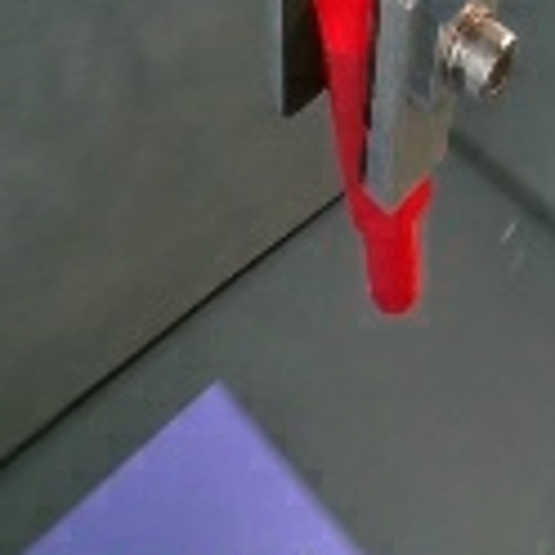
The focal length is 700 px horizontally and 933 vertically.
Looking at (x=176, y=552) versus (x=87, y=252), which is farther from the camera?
(x=87, y=252)

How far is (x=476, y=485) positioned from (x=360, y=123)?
0.37 m

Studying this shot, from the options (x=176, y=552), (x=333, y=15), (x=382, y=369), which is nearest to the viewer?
(x=333, y=15)

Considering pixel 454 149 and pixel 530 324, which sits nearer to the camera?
pixel 530 324

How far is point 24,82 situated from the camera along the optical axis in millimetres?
449

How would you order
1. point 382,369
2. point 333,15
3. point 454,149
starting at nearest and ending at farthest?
point 333,15, point 382,369, point 454,149

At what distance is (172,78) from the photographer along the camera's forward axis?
0.51 metres

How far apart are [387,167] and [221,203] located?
0.41 m

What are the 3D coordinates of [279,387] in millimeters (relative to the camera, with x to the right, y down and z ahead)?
(2, 58, 497)

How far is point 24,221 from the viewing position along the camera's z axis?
449 mm

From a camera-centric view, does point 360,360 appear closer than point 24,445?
No

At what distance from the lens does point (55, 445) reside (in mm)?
455

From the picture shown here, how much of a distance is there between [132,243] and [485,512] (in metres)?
0.28

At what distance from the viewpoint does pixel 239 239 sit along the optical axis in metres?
0.55

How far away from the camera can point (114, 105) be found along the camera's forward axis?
1.592ft

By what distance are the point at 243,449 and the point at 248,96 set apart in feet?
0.77

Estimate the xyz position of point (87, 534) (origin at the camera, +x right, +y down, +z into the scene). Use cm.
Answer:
(-9.7, 9.9, 36.5)

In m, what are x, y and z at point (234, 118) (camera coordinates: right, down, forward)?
(-0.032, -0.093, 0.545)

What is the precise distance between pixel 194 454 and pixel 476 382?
22.9 centimetres

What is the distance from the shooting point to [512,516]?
0.46 meters

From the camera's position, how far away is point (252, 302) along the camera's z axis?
0.54m

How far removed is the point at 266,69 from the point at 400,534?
0.29m

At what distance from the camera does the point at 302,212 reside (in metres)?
0.58
